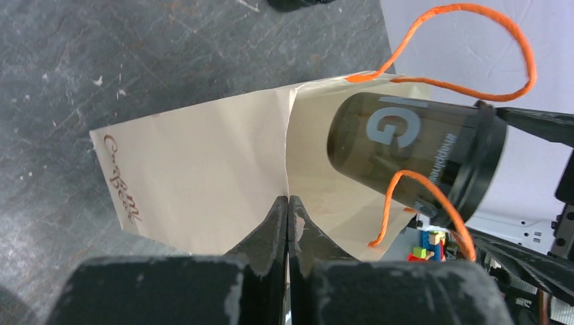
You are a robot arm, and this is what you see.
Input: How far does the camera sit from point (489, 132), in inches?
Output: 6.5 in
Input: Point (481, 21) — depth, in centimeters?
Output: 58.8 cm
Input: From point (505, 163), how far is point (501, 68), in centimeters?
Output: 22.9 cm
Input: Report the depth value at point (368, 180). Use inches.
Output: 8.1 in
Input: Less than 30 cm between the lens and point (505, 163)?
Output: no
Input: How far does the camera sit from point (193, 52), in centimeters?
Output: 39.3 cm
